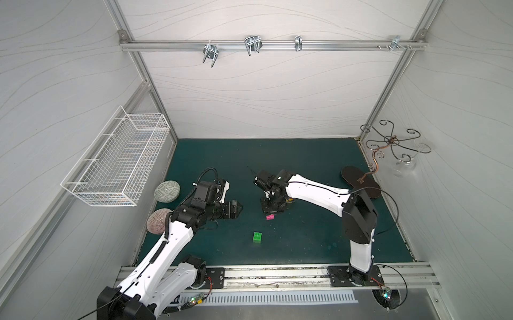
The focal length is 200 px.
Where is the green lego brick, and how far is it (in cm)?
(257, 237), 81.9 cm
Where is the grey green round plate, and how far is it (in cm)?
(167, 191), 98.1 cm
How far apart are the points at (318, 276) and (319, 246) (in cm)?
11.3
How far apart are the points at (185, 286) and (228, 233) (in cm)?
28.2
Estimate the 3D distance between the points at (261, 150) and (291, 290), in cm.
71.5
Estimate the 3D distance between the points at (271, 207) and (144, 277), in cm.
43.5
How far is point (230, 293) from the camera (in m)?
0.720
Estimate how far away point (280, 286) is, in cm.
74.1
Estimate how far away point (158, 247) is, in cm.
46.2
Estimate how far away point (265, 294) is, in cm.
72.0
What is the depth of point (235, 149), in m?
1.188
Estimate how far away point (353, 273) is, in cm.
66.7
